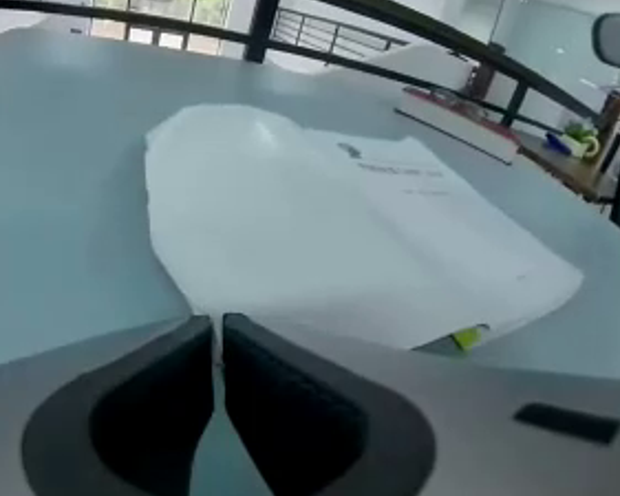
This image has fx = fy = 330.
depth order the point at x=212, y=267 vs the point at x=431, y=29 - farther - the point at x=431, y=29
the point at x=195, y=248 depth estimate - 176 mm
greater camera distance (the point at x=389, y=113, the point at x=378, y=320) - the point at x=389, y=113
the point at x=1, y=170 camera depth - 161 mm
